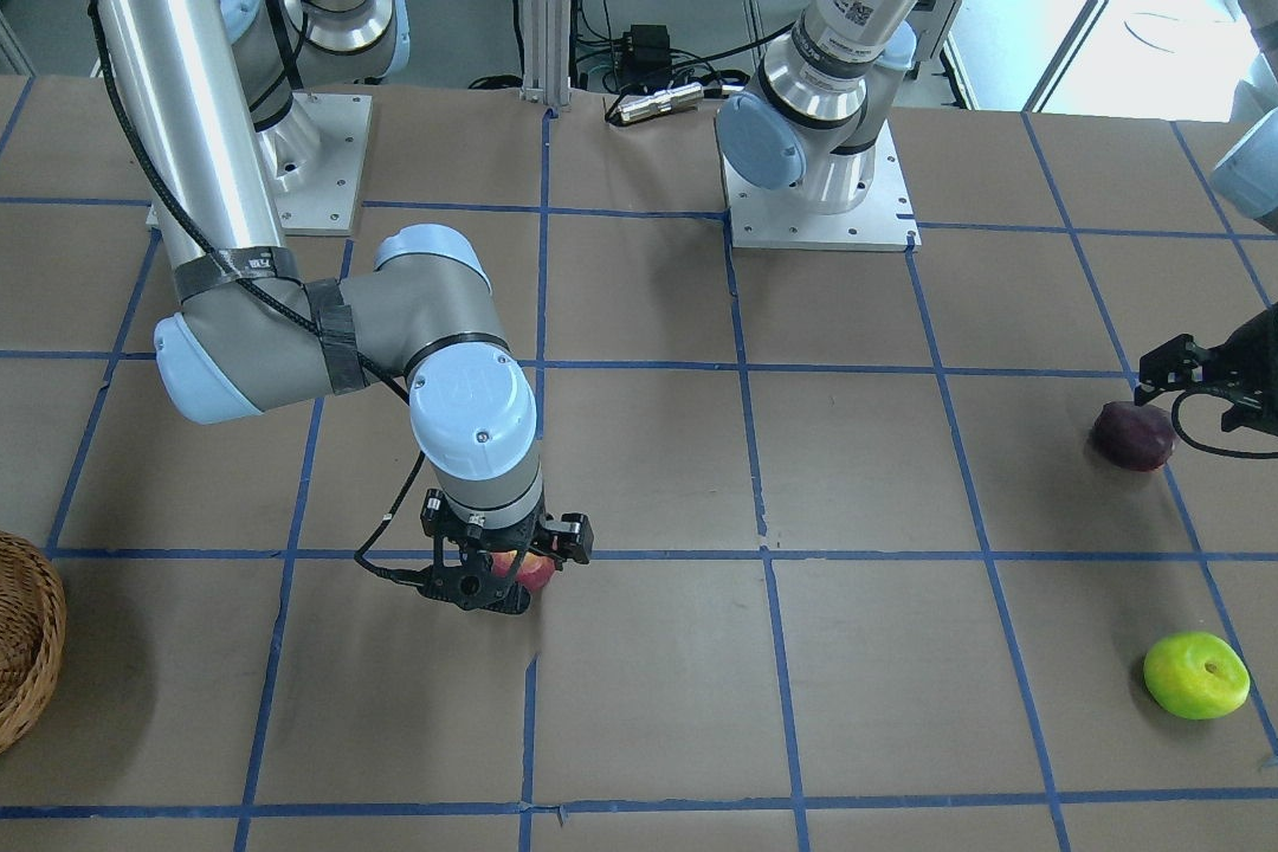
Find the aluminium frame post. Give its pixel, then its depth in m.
(546, 23), 1.086 m
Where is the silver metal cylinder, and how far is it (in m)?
(684, 97), 1.212 m
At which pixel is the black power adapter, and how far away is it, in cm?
(649, 52), 222.9 cm
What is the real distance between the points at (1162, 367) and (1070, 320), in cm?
27.6
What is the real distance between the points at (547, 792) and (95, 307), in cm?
77.1
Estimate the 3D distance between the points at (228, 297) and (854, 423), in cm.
68.2
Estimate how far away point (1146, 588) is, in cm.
86.8
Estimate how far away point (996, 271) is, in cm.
108.4
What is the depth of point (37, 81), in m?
1.157
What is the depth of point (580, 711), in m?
0.776
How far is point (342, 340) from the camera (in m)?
0.539
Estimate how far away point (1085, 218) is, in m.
1.136
